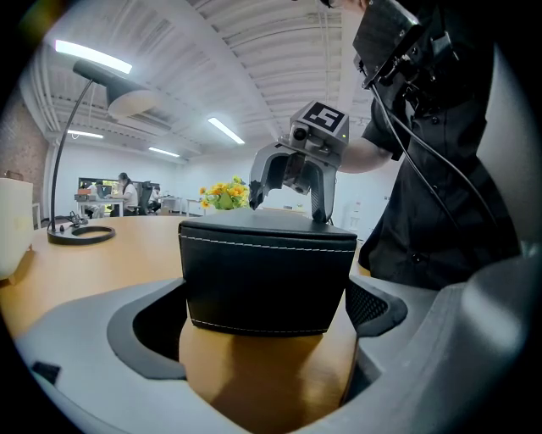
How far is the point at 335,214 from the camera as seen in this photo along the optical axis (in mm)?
3233

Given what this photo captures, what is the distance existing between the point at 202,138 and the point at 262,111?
266.0 centimetres

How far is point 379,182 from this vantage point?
9.490 ft

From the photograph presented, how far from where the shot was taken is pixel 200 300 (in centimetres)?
8.8

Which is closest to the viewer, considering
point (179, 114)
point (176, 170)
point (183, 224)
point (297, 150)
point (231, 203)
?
point (183, 224)

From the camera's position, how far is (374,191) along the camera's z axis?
9.664 ft

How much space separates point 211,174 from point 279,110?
3.26m

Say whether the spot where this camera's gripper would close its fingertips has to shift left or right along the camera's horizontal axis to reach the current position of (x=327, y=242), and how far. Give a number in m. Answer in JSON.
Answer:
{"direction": "right", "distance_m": 0.030}

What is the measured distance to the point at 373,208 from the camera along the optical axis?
2.98 m

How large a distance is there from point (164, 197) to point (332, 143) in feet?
20.70

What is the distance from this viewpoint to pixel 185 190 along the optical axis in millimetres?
4785

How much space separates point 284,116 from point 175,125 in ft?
10.26

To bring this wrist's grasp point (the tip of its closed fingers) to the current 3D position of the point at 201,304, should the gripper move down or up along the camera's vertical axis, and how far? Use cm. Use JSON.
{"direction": "down", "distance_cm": 2.4}

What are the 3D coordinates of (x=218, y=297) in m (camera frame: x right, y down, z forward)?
(-0.043, 0.068, 0.089)

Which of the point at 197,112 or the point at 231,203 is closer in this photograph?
the point at 231,203

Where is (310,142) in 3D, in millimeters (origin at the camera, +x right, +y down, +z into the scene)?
(51, -96, 155)

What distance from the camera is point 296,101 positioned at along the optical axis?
6.790 ft

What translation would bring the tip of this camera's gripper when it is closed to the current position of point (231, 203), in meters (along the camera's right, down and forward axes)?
(-0.127, -0.085, 0.259)

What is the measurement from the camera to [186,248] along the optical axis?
0.08 m

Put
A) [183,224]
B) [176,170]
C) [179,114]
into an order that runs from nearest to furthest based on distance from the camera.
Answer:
[183,224], [179,114], [176,170]

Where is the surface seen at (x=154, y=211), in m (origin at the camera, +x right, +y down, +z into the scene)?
(-4.876, -0.119, 4.238)

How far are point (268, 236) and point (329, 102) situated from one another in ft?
10.15

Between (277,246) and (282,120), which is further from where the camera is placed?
(282,120)

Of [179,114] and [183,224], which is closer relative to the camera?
[183,224]

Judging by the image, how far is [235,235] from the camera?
3.26 inches

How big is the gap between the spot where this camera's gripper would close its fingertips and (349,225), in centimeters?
367.1

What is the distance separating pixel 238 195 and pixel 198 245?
0.998 feet
